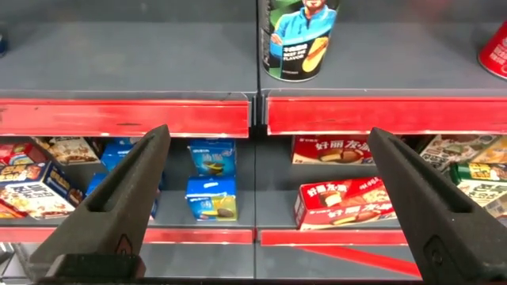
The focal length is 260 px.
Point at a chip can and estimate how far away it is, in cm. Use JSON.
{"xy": [296, 24], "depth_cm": 23.2}
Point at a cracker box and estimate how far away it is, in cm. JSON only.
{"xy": [335, 203], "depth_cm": 50.9}
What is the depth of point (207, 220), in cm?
58.1
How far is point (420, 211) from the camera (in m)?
0.09
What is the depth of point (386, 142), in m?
0.11
